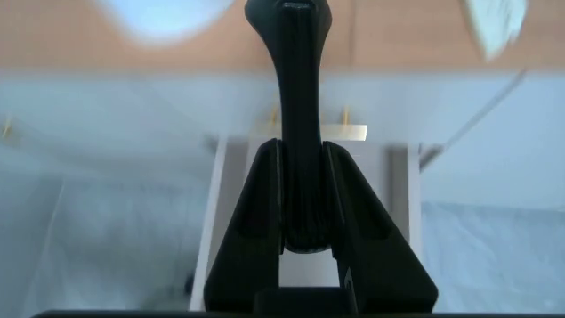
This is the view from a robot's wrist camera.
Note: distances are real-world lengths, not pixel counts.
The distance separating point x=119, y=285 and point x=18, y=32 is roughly 97 centimeters.
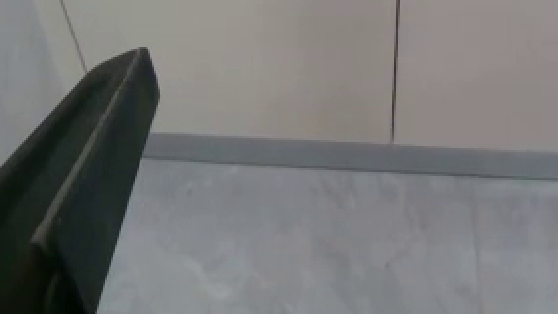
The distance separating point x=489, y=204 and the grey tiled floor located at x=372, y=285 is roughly 22 centimeters.
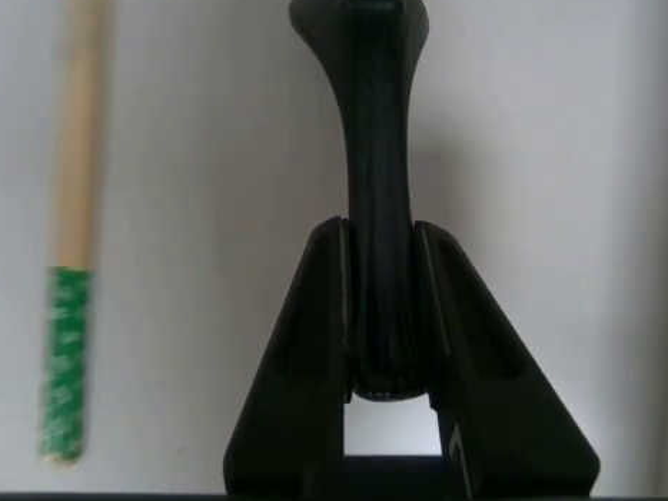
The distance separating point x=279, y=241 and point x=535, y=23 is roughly 13 centimeters.
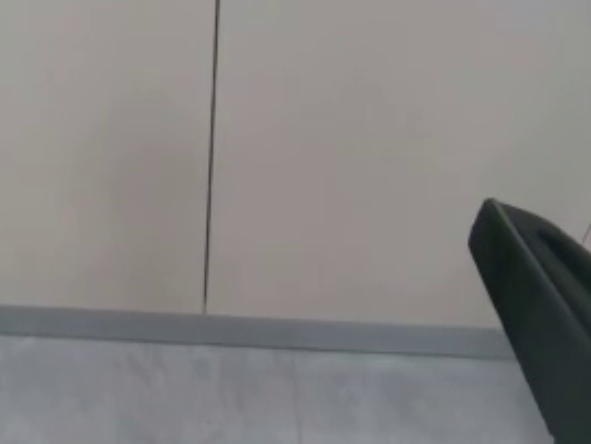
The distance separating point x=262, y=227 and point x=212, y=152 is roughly 11 centimeters.
